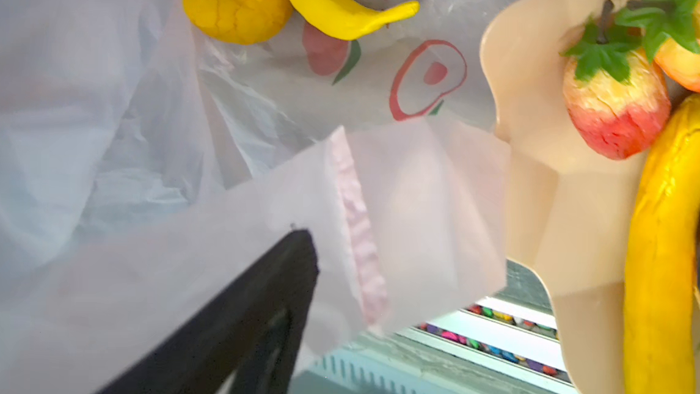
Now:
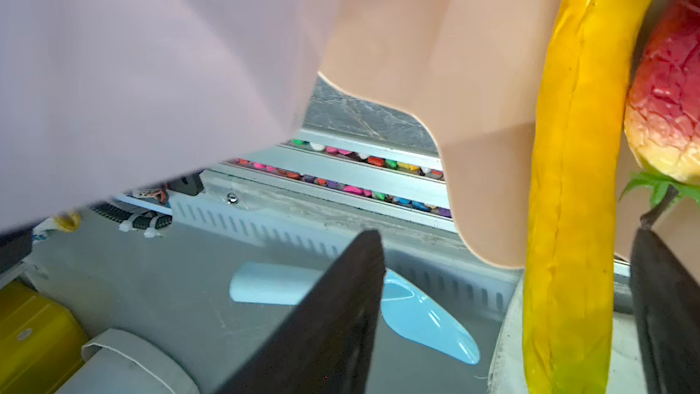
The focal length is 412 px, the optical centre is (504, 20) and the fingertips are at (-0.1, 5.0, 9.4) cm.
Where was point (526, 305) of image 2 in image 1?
out of view
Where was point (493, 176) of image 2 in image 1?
[593, 331]
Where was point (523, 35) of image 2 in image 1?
[611, 210]
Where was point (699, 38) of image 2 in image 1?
out of view
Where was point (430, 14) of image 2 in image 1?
[542, 188]
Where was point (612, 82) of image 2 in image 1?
[683, 254]
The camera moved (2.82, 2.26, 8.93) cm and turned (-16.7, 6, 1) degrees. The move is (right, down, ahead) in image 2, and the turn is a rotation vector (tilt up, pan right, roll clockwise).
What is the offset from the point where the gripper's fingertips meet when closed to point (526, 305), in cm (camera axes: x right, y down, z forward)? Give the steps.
In image 1: out of view, so can't triangulate
Depth by eye ~ 14.2 cm
Right of the camera ~ 0.7 cm
Down from the camera ~ 9.3 cm
From the fingertips = (right, down, depth) - fingertips = (0.7, 9.3, 14.2) - (-0.1, 5.0, 9.4) = (0.8, 4.3, 4.8) cm
Is that point where the fingertips would close? no
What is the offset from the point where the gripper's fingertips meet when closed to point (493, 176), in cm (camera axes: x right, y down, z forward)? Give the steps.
In image 1: (593, 331)
Lens distortion: small
Without the rotation = (593, 331) rotated by (16.7, -6, -1) degrees = (542, 169)
Parallax in x = 542 - 493 = 49 px
Pixels from centre = 542 - 504 = 38 px
Depth = (focal length * move right - pixels from centre * move ahead) / parallax = (412 * 2.82 - 38 * 8.93) / 49 = (1161.84 - 339.34) / 49 = 822.5 / 49 = 16.8 cm
Right of the camera ~ -0.5 cm
Down from the camera ~ 6.0 cm
From the fingertips = (right, down, depth) - fingertips = (-0.5, 6.0, 16.8) - (-0.1, 5.0, 9.4) = (-0.4, 1.0, 7.4) cm
Is that point where the fingertips would close? no
